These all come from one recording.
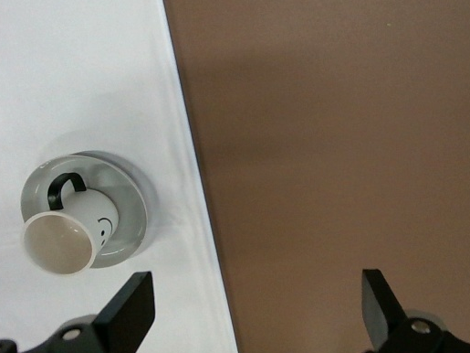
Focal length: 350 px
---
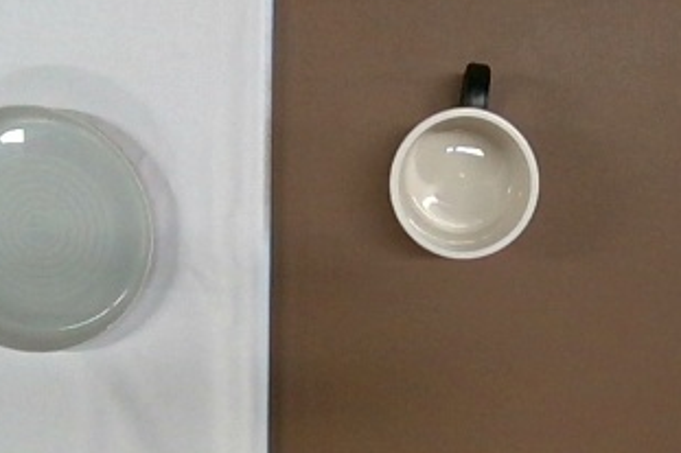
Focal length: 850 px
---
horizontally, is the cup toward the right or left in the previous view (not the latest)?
left
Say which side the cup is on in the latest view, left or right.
right
